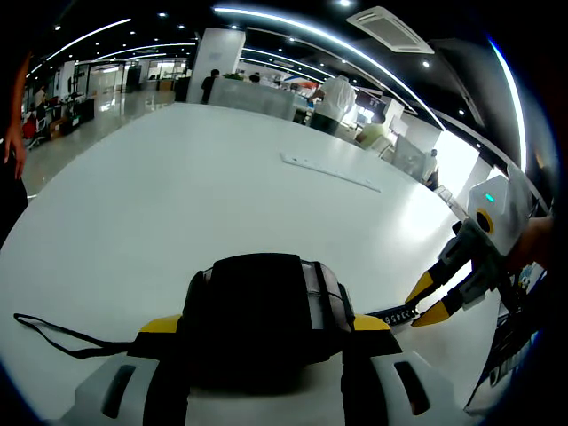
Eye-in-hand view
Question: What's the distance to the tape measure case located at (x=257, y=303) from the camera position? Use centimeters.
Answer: Roughly 6.5 centimeters

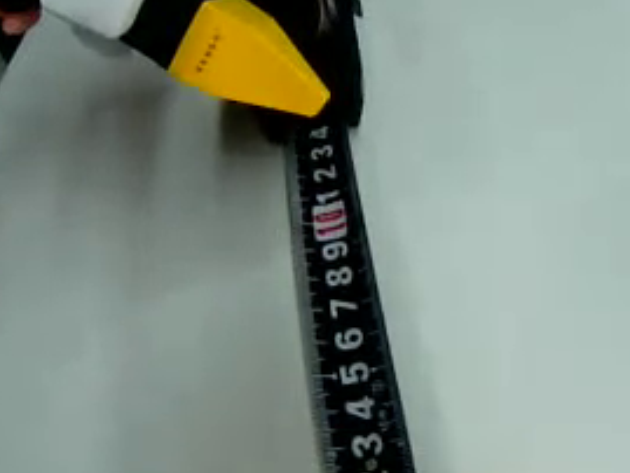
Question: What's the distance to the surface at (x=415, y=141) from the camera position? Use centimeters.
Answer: Roughly 18.4 centimeters

